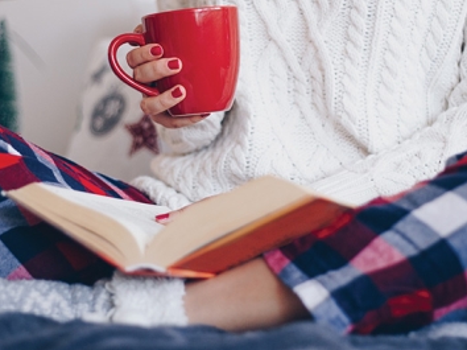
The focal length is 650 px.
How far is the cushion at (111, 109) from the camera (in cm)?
147.5
